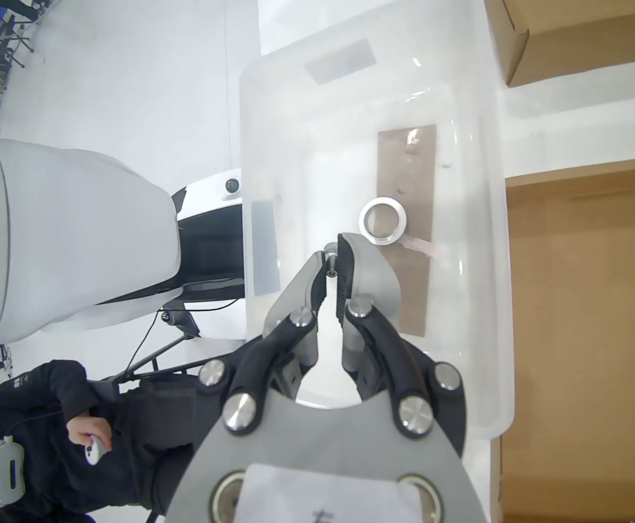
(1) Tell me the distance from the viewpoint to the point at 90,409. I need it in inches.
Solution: 27 inches
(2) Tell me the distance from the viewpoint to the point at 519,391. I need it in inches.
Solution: 8 inches
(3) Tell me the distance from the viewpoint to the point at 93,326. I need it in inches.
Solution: 12 inches
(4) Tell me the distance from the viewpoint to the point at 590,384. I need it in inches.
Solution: 7 inches
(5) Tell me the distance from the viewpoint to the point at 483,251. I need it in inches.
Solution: 8 inches
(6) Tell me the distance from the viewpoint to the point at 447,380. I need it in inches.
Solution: 3 inches
